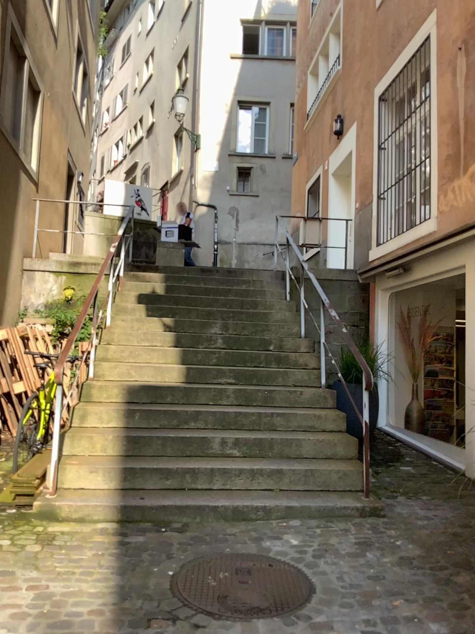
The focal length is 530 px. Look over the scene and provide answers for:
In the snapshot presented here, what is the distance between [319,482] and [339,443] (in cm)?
52

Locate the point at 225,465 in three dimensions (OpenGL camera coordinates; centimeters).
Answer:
(-10, -115, -402)

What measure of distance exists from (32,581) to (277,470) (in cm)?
195

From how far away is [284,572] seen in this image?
9.16 feet

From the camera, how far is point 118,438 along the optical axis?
4211mm

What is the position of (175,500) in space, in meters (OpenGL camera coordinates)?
(-0.43, -1.27, -3.62)

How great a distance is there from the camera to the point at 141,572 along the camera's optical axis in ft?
9.00

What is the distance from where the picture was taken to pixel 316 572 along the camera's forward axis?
2822 millimetres

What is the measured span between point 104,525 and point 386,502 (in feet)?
6.63

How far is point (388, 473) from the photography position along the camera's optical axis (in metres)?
4.63

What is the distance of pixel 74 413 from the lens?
4.52m

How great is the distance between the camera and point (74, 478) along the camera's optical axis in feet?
12.4

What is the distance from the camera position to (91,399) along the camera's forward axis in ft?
15.7

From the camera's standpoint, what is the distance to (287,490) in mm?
3877

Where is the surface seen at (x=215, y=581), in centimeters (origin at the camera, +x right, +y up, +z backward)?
(-12, -135, -267)
